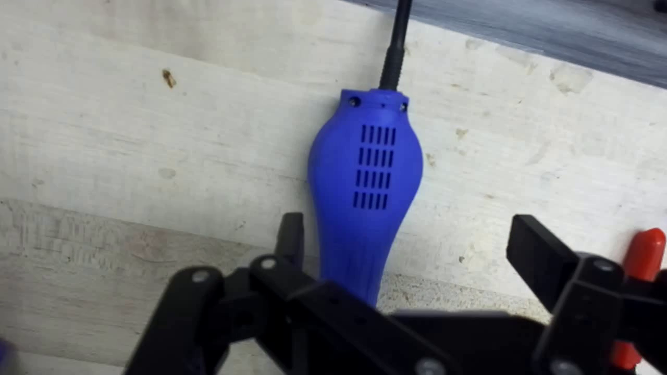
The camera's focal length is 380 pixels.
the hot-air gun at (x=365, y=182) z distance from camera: 6.8 inches
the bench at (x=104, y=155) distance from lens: 7.8 inches
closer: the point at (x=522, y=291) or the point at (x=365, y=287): The point at (x=365, y=287)
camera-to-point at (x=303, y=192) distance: 8.3 inches
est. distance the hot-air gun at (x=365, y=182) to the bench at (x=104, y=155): 5.4 inches
